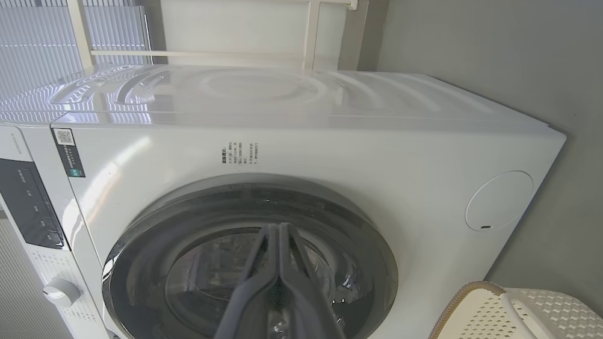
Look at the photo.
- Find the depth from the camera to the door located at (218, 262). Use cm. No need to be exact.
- 45 cm.
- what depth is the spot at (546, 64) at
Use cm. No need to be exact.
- 47 cm.
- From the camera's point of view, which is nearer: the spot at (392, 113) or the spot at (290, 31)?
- The spot at (392, 113).
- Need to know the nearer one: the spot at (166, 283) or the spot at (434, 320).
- The spot at (166, 283).
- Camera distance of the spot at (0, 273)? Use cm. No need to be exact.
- 117 cm.
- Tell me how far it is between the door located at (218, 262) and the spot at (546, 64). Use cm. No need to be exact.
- 59 cm.
